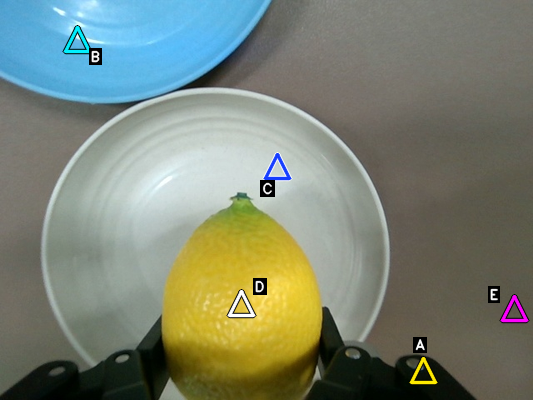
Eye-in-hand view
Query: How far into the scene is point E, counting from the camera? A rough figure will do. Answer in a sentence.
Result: The depth of point E is 9 inches.
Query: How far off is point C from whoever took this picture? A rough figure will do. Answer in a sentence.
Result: Point C sits 8 inches from the camera.
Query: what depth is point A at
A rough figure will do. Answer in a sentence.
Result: The distance between the camera and point A comes out to 4 inches.
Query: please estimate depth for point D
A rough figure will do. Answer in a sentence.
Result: The depth at point D is 4 inches.
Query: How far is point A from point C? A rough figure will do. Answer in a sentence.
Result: Going straight from point A to point C covers 5 inches.
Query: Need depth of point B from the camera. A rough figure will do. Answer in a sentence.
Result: Seen from the camera, point B lies at a depth of 7 inches.
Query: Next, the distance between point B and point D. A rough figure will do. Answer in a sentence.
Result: A straight line from point B to point D would be 7 inches long.
